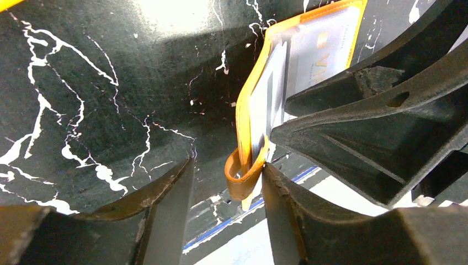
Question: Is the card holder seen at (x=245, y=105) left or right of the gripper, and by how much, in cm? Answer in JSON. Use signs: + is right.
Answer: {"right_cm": 1.0}

